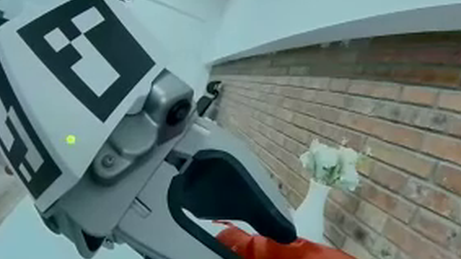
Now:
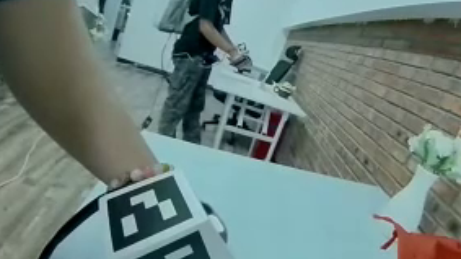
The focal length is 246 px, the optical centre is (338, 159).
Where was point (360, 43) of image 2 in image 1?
[271, 72]
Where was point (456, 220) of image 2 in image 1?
[361, 227]
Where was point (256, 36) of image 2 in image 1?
[178, 73]
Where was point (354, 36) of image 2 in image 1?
[265, 67]
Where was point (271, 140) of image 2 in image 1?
hidden
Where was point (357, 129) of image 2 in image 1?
[271, 155]
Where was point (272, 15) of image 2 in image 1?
[194, 52]
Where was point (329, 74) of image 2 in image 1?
[246, 105]
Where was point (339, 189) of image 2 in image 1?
hidden
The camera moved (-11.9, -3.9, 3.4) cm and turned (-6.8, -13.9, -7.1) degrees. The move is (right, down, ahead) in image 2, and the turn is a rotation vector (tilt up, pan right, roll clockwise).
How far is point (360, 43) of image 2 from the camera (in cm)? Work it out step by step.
Match in image 1: (271, 72)
Lens distortion: too large to triangulate
Depth ≈ 142.9 cm
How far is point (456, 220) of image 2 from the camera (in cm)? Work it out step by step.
Match in image 1: (361, 227)
Lens distortion: too large to triangulate
Depth ≈ 63.5 cm
